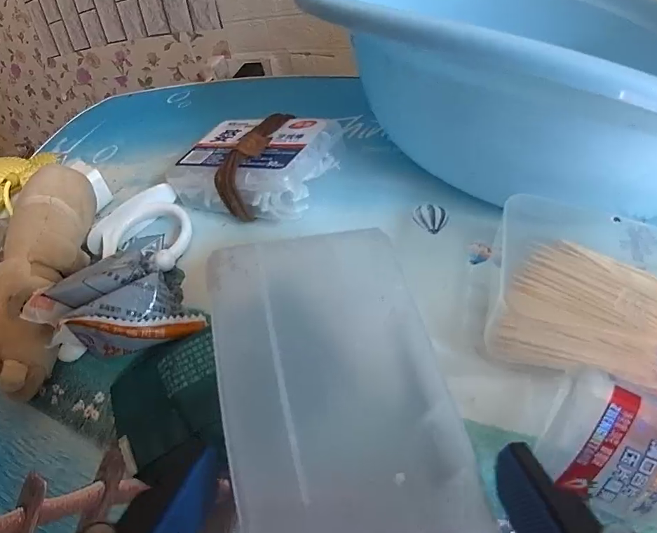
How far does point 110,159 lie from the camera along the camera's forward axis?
280mm

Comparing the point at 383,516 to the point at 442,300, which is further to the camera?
the point at 442,300

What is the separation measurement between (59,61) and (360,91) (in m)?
1.189

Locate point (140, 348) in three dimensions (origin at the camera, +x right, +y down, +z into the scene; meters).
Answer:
(-0.072, 0.029, 0.152)

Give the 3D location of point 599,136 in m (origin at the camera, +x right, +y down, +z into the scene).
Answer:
(0.088, -0.047, 0.118)

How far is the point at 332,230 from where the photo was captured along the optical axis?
0.192 metres

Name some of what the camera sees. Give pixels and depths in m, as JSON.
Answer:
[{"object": "blue basin", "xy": [545, 89], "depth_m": 0.110}]

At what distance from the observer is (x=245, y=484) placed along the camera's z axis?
9.0cm

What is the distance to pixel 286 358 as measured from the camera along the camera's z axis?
0.363ft

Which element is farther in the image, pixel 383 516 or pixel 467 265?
pixel 467 265

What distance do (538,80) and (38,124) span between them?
65.70 inches

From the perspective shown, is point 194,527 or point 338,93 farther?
point 338,93

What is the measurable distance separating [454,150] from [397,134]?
1.44 inches

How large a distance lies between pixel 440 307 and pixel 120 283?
0.122 meters

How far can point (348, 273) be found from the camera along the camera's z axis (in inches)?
5.07

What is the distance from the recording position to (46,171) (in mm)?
171

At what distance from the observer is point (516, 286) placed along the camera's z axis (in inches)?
5.95

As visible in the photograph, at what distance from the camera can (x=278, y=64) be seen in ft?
2.711
